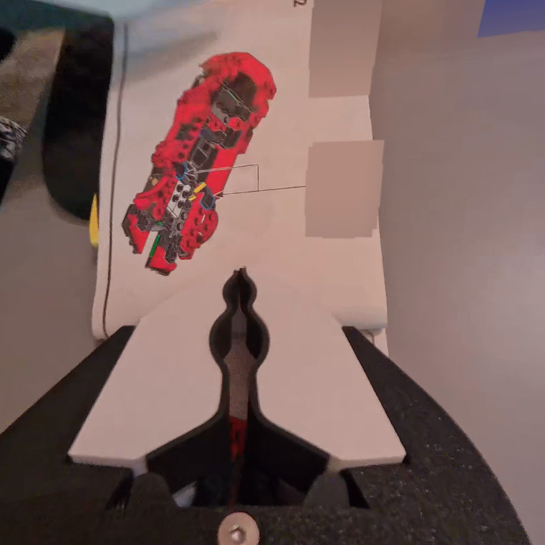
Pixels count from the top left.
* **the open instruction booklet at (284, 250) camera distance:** 15 centimetres
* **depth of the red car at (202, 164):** 17 centimetres
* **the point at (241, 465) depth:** 13 centimetres
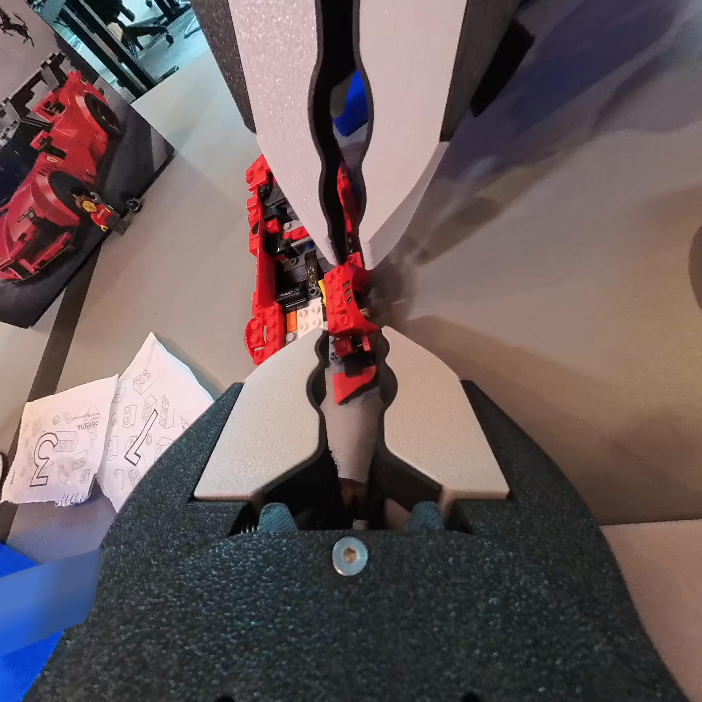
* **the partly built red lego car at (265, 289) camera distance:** 17 centimetres
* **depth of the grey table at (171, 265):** 26 centimetres
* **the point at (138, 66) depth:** 232 centimetres
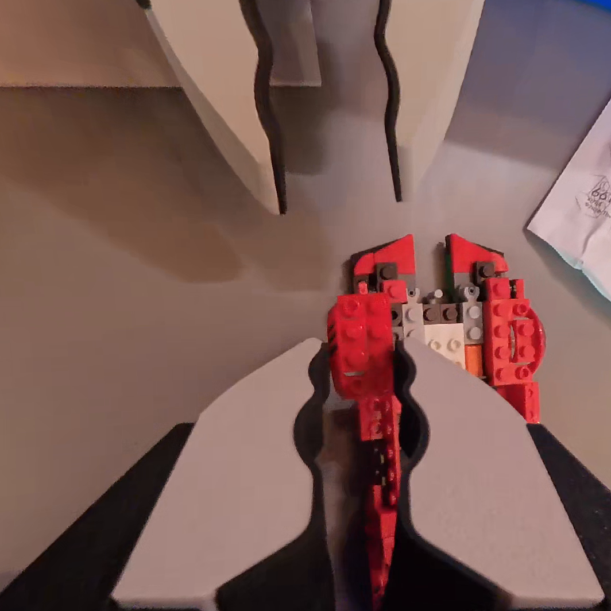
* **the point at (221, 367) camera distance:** 17 centimetres
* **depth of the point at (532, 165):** 20 centimetres
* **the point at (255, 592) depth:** 6 centimetres
